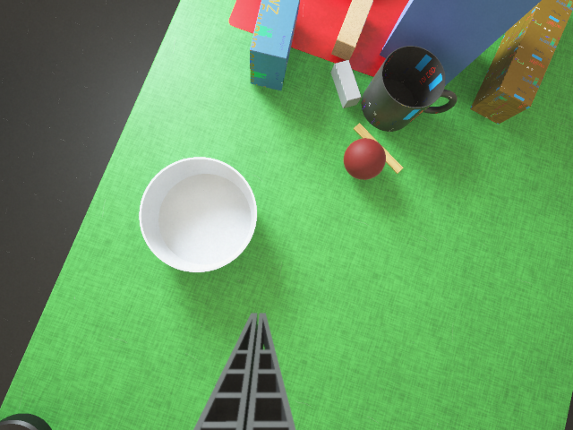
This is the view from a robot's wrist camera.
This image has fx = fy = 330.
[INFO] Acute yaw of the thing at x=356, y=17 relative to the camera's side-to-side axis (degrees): 69 deg
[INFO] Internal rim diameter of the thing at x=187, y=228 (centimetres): 13.9 cm
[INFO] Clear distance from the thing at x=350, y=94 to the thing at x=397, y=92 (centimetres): 0.7 cm
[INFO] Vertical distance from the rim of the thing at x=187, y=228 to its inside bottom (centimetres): 5.5 cm
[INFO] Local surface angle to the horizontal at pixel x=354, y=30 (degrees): 0 deg
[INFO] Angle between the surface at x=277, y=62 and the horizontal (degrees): 90 deg
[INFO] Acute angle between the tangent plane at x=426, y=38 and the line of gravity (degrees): 0 deg
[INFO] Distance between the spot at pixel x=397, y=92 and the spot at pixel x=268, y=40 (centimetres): 22.0 cm
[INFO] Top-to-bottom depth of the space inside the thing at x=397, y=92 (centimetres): 8.0 cm
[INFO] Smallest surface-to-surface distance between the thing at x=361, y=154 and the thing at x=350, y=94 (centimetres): 6.1 cm
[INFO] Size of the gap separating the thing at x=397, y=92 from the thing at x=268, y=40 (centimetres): 12.3 cm
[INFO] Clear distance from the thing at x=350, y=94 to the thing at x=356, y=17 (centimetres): 1.4 cm
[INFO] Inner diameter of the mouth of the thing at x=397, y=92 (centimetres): 8.4 cm
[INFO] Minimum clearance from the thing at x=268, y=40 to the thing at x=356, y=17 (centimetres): 6.3 cm
